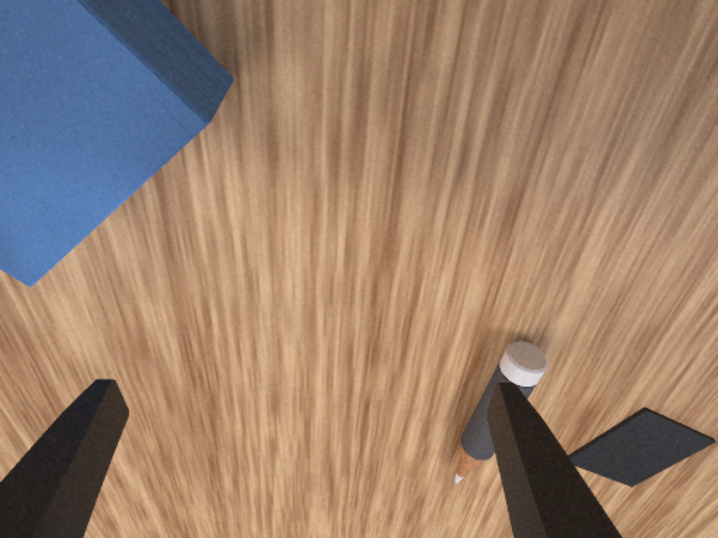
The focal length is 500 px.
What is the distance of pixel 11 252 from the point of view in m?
0.15

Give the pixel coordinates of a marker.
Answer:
(512, 367)

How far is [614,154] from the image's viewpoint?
0.567 ft

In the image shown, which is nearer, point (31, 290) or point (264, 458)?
point (31, 290)

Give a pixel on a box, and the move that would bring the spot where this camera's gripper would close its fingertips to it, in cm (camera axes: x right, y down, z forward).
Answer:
(90,116), offset (-5.4, -7.4, -1.4)

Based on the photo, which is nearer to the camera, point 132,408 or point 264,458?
point 132,408

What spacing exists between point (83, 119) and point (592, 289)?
0.20 m

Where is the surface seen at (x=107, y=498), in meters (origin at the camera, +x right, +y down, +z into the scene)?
(-0.162, 0.147, 0.322)

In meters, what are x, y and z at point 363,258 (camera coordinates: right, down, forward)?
(0.002, -0.004, 0.200)

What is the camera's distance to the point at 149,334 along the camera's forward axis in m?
0.23

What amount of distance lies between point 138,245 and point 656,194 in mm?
196

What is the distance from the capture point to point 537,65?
0.15 m

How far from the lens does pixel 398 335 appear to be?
0.23 meters

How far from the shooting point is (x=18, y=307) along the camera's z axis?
0.708ft

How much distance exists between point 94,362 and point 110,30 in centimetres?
17.3

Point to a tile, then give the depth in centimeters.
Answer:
[640, 447], 28.5 centimeters

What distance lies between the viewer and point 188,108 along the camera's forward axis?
12.6 cm

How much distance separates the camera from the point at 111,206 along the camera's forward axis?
0.471 ft

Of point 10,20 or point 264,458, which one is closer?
point 10,20

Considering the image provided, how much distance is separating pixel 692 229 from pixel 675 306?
0.04 metres
